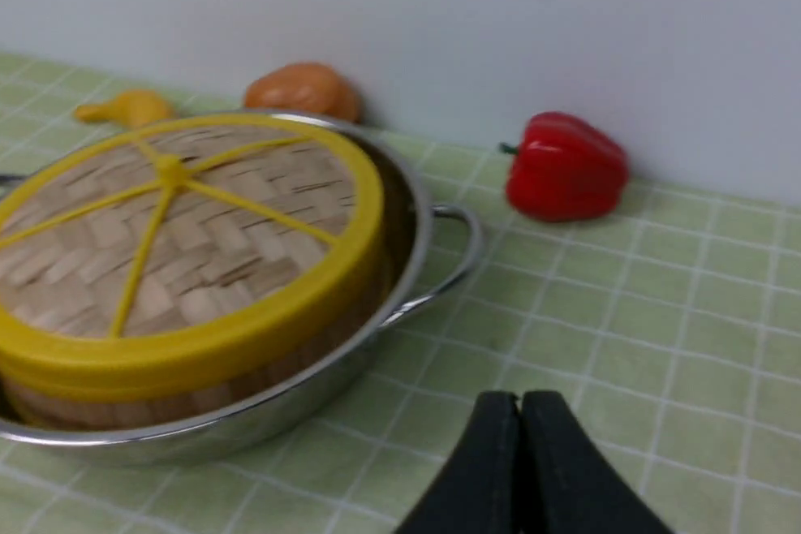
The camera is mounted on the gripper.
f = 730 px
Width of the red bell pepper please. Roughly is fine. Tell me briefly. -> That'd be about 8 cm.
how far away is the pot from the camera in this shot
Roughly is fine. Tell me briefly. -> The camera is 34 cm from the pot.
